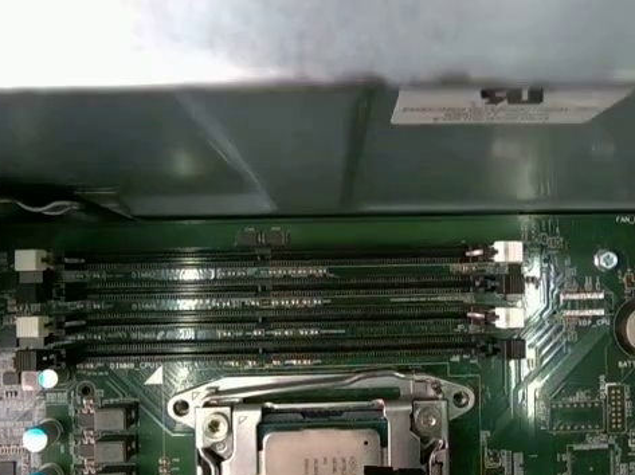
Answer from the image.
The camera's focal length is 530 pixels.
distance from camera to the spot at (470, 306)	17.4 centimetres
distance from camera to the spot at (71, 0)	3.3 centimetres
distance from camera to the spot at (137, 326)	17.9 centimetres
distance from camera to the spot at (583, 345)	17.6 centimetres
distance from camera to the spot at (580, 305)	17.7 centimetres
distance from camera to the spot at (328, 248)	18.0 centimetres
